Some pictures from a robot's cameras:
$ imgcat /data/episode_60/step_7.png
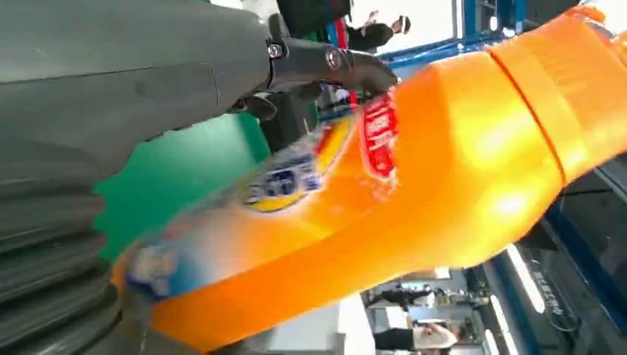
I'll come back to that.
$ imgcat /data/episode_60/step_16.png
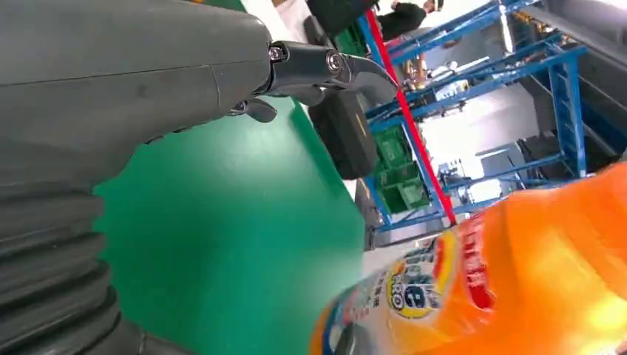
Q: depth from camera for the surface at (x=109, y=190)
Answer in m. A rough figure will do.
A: 0.3 meters
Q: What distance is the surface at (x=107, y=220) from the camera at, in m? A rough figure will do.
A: 0.3 meters
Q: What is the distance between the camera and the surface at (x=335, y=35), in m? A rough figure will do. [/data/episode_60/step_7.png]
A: 2.2 meters
